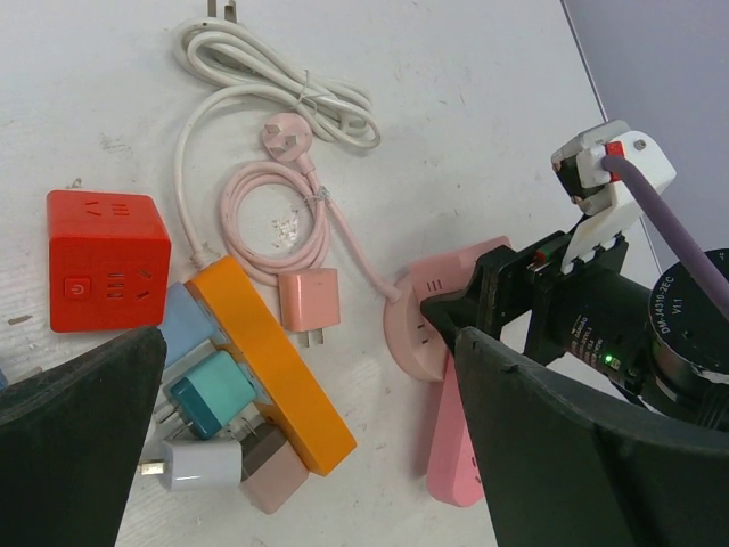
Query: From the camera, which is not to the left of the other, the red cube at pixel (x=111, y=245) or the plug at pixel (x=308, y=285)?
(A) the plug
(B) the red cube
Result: A
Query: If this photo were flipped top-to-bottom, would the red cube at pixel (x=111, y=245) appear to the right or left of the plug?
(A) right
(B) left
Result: B
